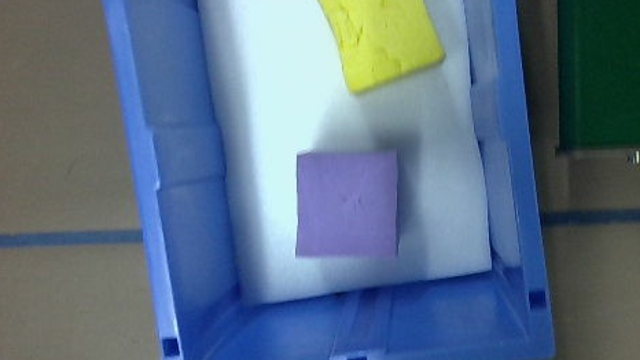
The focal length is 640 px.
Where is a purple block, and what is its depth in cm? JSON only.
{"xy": [348, 202], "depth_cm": 36.5}
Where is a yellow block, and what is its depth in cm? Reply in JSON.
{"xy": [378, 19], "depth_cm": 36.3}
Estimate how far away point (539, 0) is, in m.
0.438
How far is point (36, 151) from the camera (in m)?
0.466
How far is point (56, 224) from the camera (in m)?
0.472
